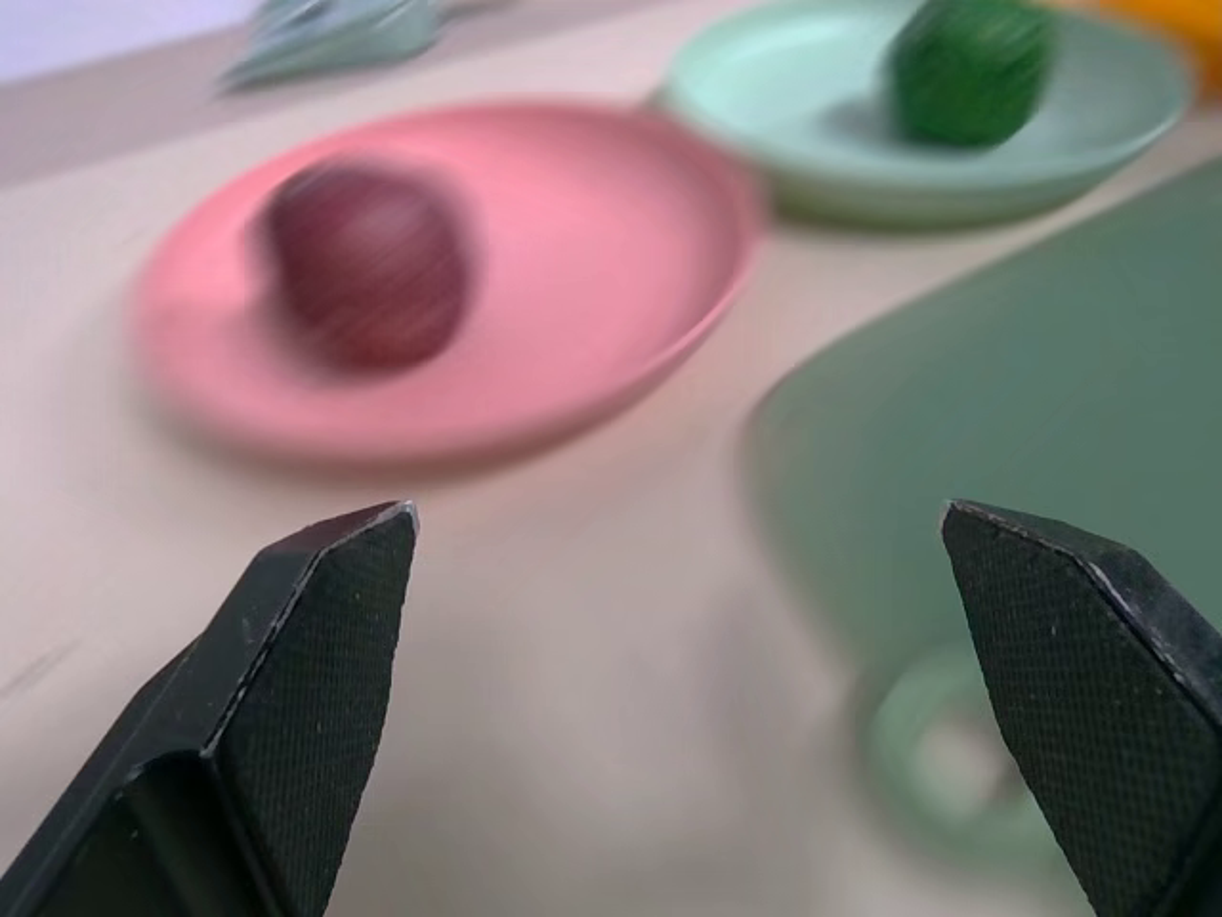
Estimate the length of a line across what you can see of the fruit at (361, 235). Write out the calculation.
Physical size ≈ 5.9 cm
Endpoints: (361, 161), (361, 373)
Apparent size = 373 − 161 = 212 px
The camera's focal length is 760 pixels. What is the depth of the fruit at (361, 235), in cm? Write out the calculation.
Depth = focal length × physical size / apparent size = 760 × 5.9 / 212 = 21.2 cm
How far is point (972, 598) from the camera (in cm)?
9.4
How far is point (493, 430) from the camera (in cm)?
19.6
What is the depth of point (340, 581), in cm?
7.7
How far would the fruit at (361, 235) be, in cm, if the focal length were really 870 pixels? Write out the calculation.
Depth = focal length × physical size / apparent size = 870 × 5.9 / 212 = 24.2 cm
